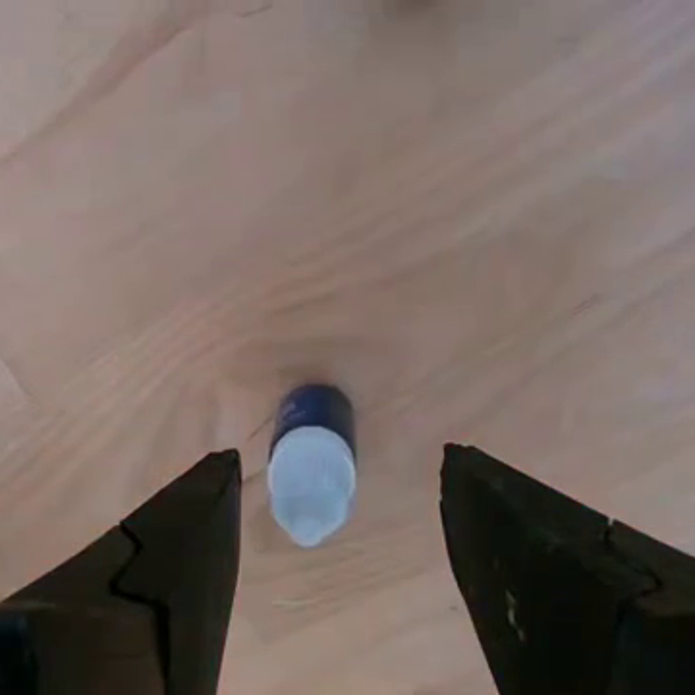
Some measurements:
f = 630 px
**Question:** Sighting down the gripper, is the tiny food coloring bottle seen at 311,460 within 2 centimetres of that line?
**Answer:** Yes

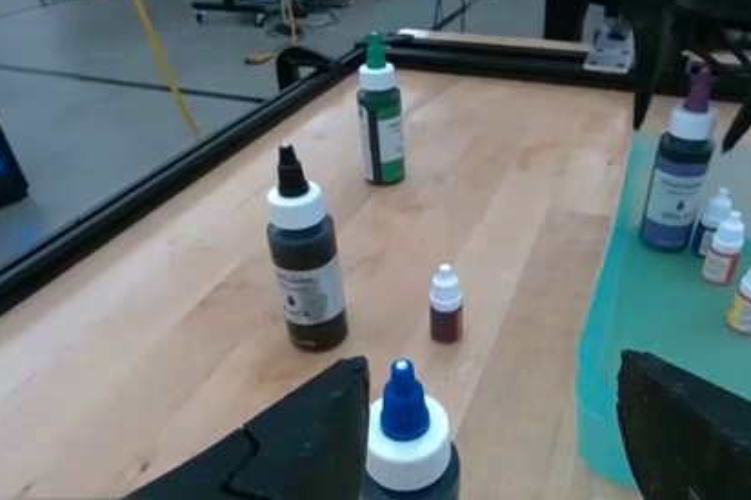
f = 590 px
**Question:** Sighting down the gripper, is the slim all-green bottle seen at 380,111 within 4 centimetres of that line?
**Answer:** No

